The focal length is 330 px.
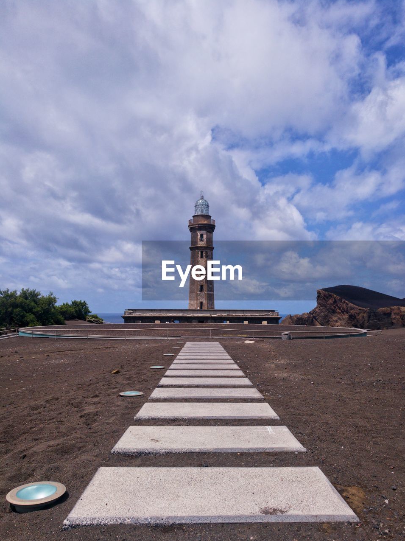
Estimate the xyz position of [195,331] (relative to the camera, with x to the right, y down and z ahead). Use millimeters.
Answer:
(-518, 4687, 25436)

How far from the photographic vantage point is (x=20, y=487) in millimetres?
2966

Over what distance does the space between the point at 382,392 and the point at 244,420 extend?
3.41 meters

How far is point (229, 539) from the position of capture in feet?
7.62

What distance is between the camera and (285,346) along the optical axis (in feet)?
49.6

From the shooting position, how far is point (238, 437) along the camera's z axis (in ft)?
13.4

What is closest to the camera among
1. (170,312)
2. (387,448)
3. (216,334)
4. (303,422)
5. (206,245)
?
(387,448)

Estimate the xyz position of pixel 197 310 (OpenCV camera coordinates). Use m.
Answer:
(-0.53, 4.58, 38.00)

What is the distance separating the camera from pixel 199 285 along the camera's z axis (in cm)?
4525

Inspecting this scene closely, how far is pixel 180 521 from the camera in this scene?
2.49 m

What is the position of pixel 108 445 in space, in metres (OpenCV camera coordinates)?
(-1.09, 2.05, 3.89)

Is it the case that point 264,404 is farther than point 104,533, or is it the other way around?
point 264,404

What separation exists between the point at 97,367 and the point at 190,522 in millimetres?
8007

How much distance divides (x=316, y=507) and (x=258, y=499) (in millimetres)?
459

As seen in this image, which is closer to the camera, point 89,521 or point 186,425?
point 89,521

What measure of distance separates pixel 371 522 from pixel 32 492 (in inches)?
109

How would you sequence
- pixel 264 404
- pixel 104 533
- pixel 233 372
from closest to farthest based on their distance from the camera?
pixel 104 533
pixel 264 404
pixel 233 372

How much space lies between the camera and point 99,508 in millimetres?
2641

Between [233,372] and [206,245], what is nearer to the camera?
[233,372]

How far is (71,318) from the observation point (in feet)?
140

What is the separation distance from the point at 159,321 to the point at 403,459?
32.2 m

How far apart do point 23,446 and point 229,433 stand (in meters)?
2.48

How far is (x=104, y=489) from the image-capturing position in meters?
2.90
